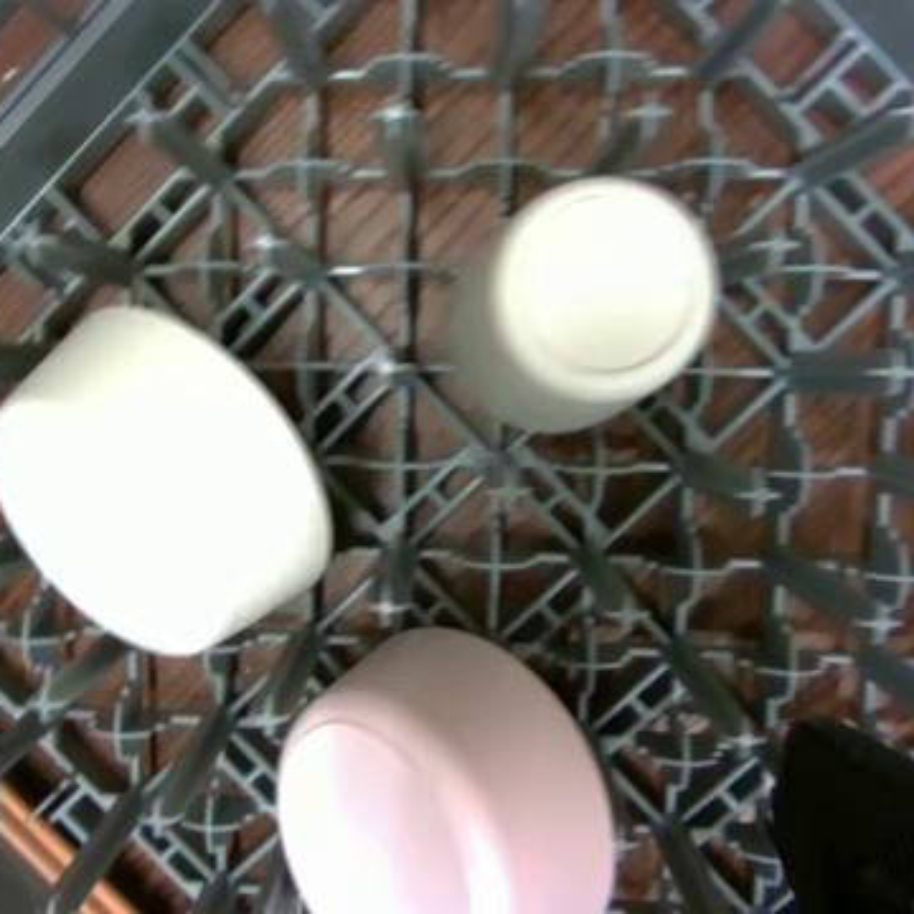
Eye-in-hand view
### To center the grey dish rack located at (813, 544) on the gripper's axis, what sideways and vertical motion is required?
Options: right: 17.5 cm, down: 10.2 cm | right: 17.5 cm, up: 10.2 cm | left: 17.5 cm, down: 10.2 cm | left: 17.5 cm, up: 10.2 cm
right: 17.5 cm, down: 10.2 cm

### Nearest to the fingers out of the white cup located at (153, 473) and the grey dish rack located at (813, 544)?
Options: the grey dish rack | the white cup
the white cup

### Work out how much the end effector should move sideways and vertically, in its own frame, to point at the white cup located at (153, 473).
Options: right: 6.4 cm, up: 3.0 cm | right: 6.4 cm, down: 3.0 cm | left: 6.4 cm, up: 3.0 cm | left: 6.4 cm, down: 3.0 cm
left: 6.4 cm, down: 3.0 cm

